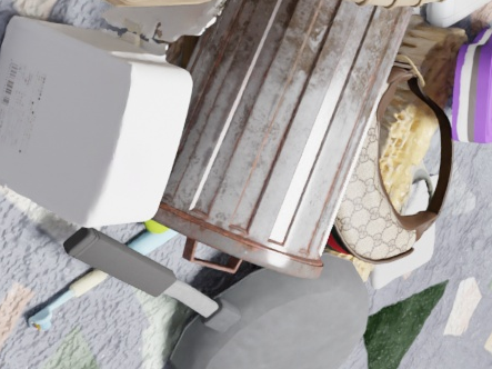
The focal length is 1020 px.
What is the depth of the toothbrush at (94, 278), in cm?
71.7
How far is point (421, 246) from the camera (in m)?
1.004
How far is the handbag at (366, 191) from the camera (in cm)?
83.0
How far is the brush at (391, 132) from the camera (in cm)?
90.2
